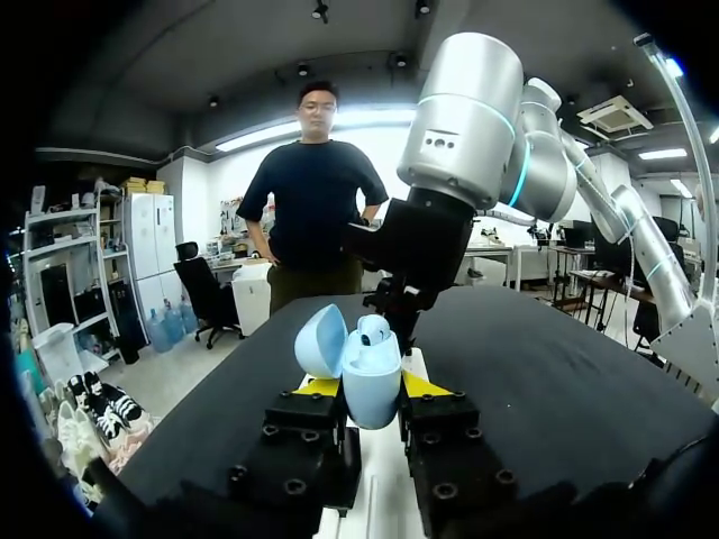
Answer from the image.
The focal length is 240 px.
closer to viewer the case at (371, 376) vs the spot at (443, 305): the case at (371, 376)
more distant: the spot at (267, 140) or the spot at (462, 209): the spot at (267, 140)
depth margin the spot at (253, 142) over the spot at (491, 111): 243.7 cm
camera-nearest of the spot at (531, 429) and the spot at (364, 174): the spot at (531, 429)
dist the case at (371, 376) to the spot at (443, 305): 50.1 cm
